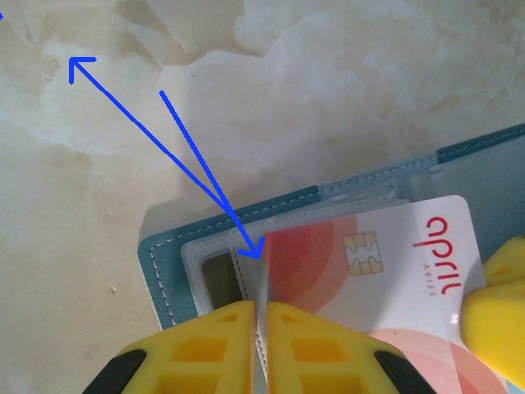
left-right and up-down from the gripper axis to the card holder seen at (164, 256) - 1 in to the left, then 1 in up.
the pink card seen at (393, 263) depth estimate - 3 in.
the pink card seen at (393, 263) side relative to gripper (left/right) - Right.
